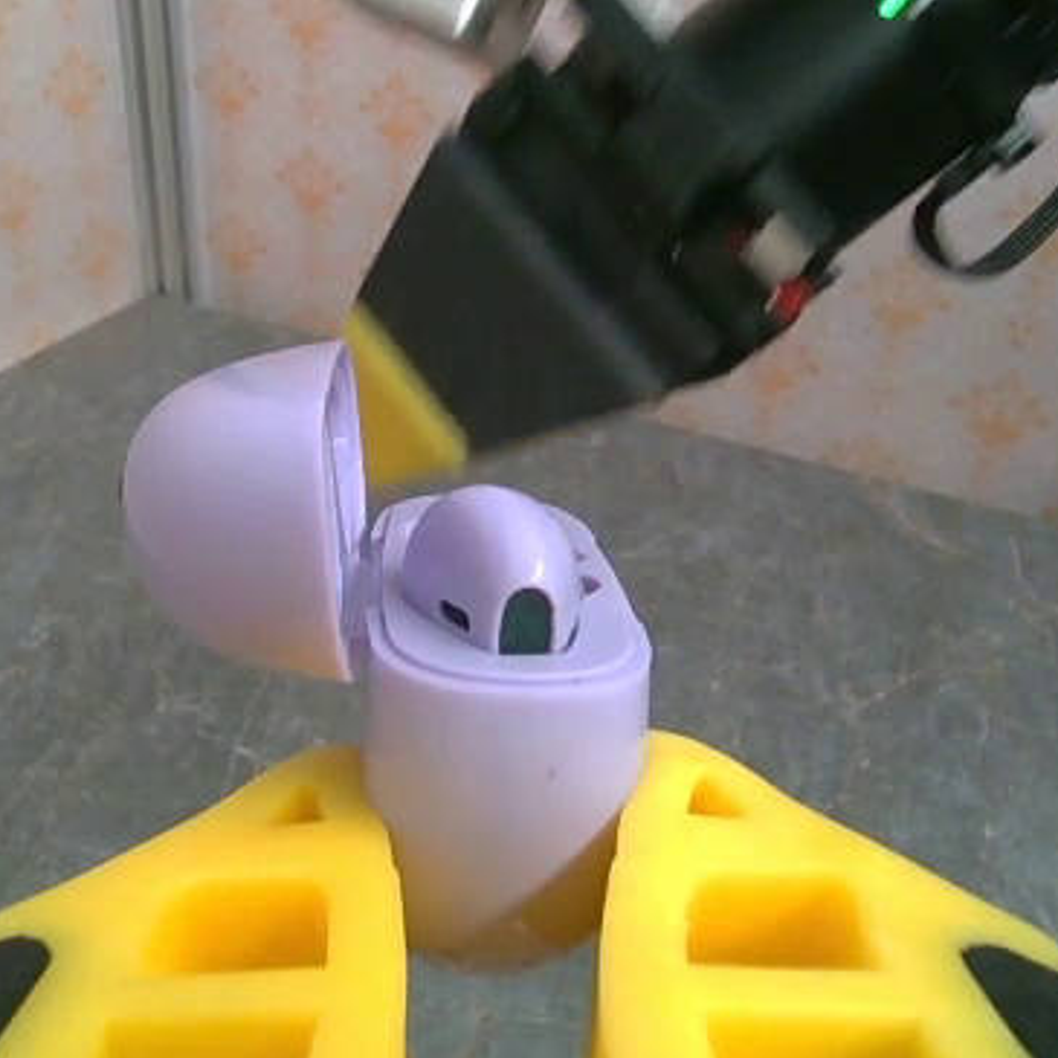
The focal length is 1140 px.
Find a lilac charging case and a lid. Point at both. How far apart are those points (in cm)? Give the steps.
Lilac charging case: at (476, 610), depth ~ 7.8 cm
Lid: at (244, 465), depth ~ 8.5 cm
Offset in the image plane ~ 2.0 cm
Depth offset = 8.5 - 7.8 = 0.7 cm
Distance = sqrt(offset in the image plane**2 + depth offset**2) = sqrt(2.0**2 + 0.7**2) = 2.1 cm
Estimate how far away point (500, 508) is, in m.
0.083
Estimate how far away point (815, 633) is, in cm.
55.9
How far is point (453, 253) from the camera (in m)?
0.199
